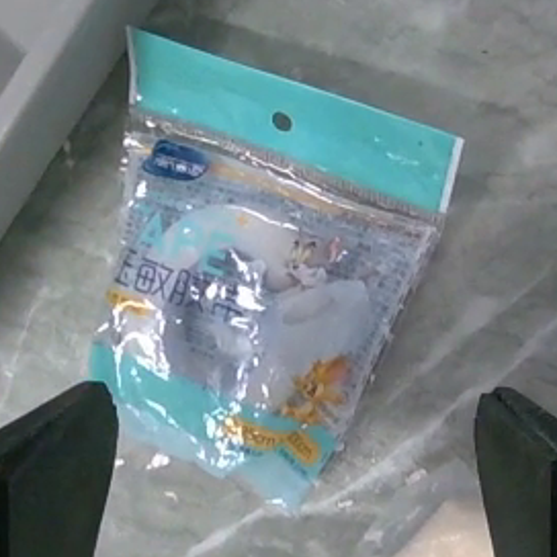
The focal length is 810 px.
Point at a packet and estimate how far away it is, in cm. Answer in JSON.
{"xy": [283, 203], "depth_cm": 18.4}
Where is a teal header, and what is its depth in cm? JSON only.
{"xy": [402, 158], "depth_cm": 16.6}
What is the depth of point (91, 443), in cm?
13.4
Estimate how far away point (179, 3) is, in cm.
18.9
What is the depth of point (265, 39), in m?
0.18
